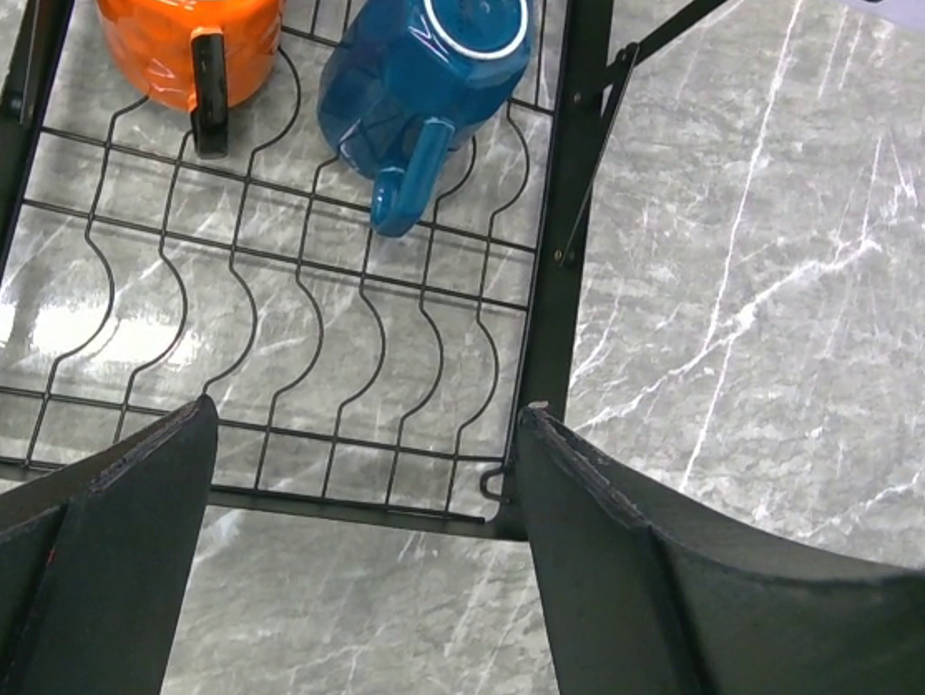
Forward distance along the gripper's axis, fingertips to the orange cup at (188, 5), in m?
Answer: About 0.18 m
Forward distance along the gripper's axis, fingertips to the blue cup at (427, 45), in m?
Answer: About 0.17 m
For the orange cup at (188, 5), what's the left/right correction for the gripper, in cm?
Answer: Left 8 cm
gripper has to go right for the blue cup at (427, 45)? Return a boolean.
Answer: True
